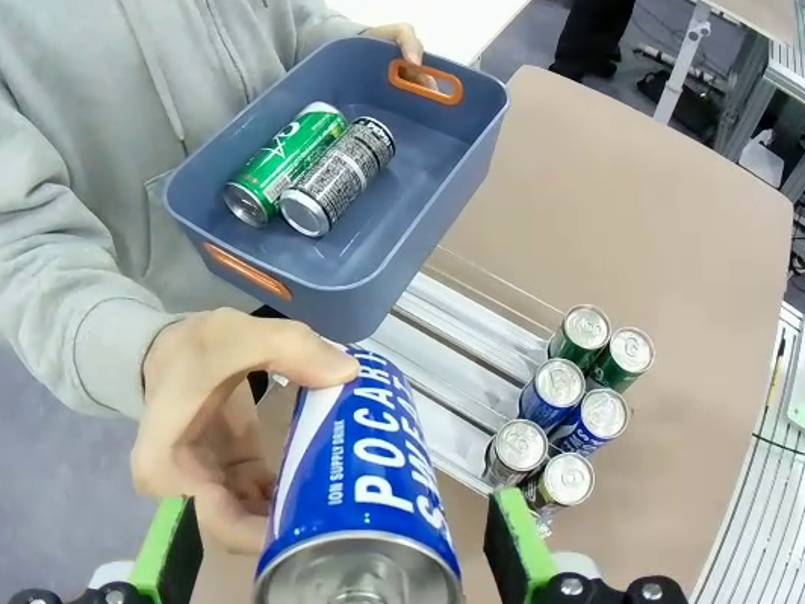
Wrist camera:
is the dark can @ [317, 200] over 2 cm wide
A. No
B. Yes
B
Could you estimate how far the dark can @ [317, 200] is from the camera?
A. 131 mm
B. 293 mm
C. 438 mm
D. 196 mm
C
